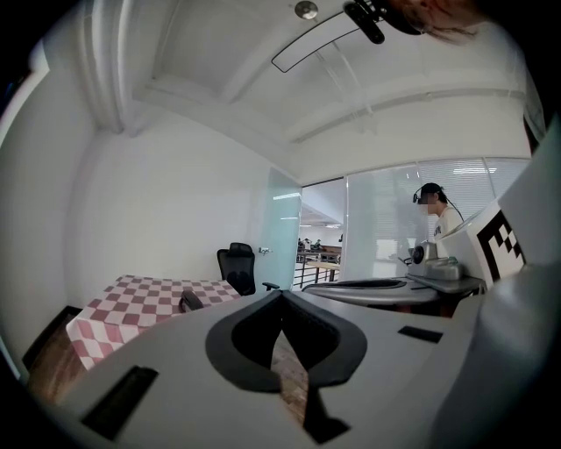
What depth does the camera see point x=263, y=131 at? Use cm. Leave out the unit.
218.2
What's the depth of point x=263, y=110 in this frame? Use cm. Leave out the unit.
200.7
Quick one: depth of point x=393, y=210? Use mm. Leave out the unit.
1469
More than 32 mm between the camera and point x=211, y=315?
Yes
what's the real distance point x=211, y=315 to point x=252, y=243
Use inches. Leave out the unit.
70.4
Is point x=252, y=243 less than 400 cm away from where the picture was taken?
Yes
